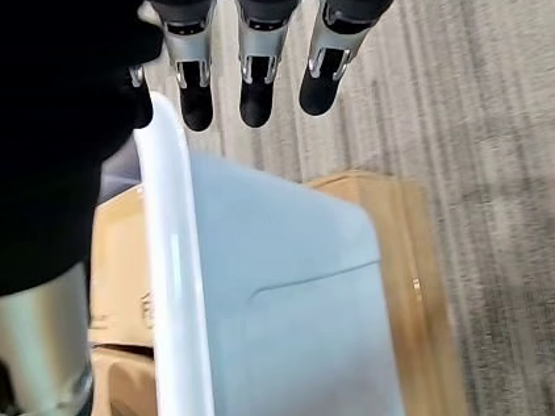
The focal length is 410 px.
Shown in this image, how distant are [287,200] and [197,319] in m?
0.136

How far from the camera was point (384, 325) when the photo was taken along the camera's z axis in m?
0.392

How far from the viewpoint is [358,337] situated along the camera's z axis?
348mm

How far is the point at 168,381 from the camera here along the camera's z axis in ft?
0.597

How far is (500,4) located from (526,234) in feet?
0.848

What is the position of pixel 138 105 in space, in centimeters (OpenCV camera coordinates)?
(-2.4, -1.8, 6.8)

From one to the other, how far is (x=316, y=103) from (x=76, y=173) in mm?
119

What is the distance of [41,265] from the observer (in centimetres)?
6.1

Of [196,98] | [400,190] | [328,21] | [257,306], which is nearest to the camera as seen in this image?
[328,21]

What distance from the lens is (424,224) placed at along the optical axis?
1.688 feet

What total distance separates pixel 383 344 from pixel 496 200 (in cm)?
22.6

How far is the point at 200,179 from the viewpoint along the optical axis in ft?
0.772

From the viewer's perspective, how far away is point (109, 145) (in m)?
0.061

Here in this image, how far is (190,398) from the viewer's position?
0.182 meters

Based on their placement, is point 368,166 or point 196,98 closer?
point 196,98

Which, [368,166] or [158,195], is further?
[368,166]

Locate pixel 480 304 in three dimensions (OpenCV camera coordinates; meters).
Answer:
(0.225, 0.107, 0.501)

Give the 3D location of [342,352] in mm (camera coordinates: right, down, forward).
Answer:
(48, 108, 325)

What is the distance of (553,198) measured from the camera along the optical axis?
18.24 inches

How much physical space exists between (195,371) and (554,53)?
0.486m

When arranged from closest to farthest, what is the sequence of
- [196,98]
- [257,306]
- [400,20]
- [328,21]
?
1. [328,21]
2. [196,98]
3. [257,306]
4. [400,20]

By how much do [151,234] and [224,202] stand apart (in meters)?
0.068
